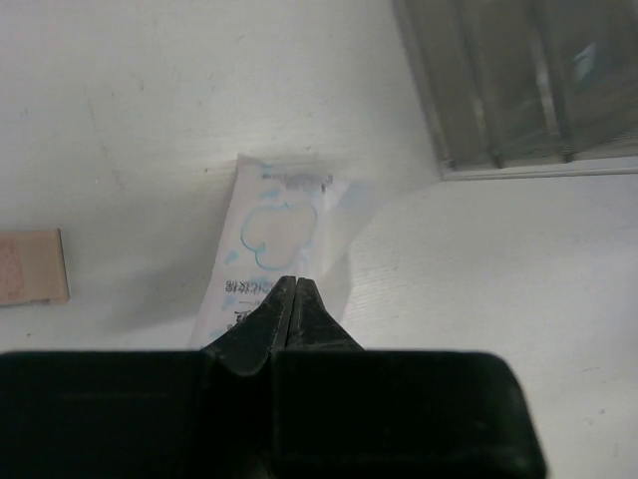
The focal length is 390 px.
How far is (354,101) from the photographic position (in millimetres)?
280

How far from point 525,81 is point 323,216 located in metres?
0.14

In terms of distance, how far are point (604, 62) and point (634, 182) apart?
26.6cm

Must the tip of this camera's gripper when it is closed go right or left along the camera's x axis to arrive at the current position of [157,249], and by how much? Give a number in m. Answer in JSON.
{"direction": "left", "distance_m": 0.096}

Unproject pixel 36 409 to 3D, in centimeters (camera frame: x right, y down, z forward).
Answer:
(-2.2, 1.3, 3.1)

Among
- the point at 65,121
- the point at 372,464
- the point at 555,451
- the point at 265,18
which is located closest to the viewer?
the point at 372,464

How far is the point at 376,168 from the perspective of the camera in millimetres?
291

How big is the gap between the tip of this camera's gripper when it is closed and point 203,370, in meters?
0.11

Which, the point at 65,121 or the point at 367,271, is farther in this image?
the point at 367,271

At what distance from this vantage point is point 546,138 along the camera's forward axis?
0.661 feet

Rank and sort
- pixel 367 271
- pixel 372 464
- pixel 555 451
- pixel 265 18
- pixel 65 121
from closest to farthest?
pixel 372 464 → pixel 65 121 → pixel 265 18 → pixel 367 271 → pixel 555 451

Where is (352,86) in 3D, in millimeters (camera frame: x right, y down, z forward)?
(29, -112, 278)

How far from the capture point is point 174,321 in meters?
0.27

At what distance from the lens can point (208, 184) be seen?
0.854 feet

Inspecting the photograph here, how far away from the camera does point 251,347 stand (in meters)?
0.08

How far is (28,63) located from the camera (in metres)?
0.23

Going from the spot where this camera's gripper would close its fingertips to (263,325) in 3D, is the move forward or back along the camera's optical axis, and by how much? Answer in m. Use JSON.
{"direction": "back", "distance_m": 0.053}

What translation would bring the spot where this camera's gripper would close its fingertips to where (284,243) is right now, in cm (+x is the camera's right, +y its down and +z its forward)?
(-1.3, -1.6, 11.6)

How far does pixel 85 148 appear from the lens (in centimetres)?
23.8

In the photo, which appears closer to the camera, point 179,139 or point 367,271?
point 179,139

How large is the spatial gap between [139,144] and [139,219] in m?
0.05

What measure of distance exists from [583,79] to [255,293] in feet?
0.68

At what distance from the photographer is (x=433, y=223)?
1.015ft

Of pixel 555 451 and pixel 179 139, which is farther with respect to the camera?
pixel 555 451

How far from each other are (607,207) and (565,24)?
251 mm

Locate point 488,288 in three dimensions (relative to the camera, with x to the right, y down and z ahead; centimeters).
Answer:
(15.1, 3.9, 33.1)

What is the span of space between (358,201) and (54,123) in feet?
0.66
